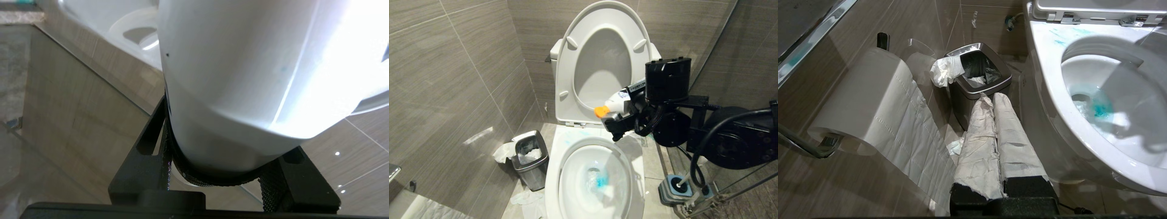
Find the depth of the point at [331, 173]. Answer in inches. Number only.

23.2

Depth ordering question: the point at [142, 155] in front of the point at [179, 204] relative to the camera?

No

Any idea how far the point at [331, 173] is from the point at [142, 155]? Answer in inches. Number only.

27.2

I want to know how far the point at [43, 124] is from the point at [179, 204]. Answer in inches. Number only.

44.8

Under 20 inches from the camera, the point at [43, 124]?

No

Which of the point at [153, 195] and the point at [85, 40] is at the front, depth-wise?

point at [153, 195]

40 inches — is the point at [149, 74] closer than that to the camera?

Yes

